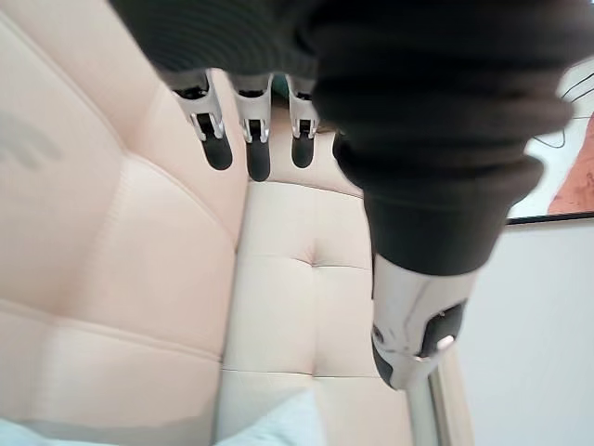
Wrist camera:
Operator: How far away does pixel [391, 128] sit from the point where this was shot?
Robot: 5.4 cm
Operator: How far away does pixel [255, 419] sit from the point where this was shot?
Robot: 45.2 cm
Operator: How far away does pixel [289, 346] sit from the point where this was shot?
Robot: 52.7 cm
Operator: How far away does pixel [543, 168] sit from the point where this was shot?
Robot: 6.1 cm
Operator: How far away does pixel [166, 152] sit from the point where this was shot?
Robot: 42.8 cm
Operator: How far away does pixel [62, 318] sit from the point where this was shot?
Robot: 26.5 cm
